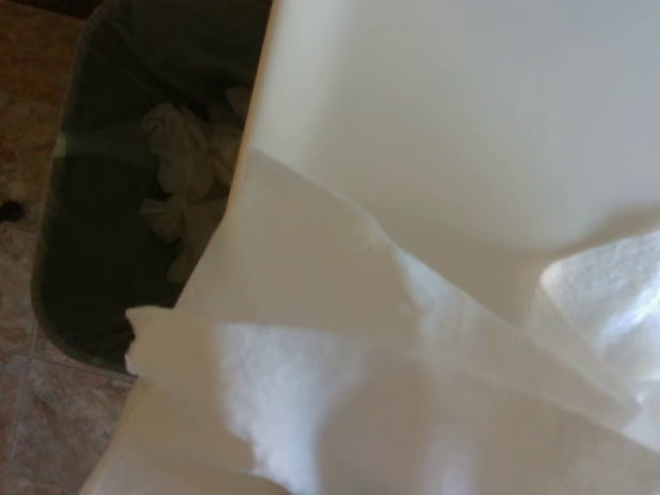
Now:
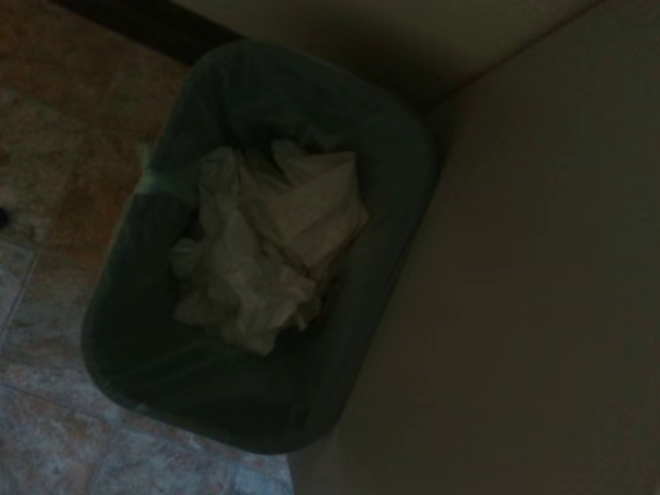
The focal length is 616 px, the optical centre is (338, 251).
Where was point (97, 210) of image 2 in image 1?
hidden
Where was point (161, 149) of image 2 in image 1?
[70, 110]
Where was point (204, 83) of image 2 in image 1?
[101, 37]
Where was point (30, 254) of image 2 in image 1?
hidden
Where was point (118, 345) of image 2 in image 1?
[74, 307]
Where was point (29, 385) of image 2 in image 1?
[67, 360]
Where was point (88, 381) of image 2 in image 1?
hidden
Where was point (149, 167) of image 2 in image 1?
[60, 130]
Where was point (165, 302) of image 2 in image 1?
[153, 266]
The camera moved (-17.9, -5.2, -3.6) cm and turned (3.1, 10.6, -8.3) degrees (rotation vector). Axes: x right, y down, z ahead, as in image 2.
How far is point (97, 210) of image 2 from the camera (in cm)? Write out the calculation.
Same point in image 1: hidden, so can't triangulate
Depth ≈ 95.9 cm
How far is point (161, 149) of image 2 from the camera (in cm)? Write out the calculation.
Same point in image 1: (70, 110)
Lens distortion: small
Corrected for the turn = (70, 110) rotated by (-3.1, -10.6, 8.3) degrees = (-50, 83)
Disparity in x = -50 - 161 = -211 px
Pixels from centre = -50 - 338 = -388 px
Depth = (focal length × move right - pixels from centre × move ahead) / disparity = (616 × (-17.9) - (-388) × (-3.6)) / (-211) = (-11026.4 - 1396.8) / (-211) = -12423.2 / (-211) = 58.9 cm
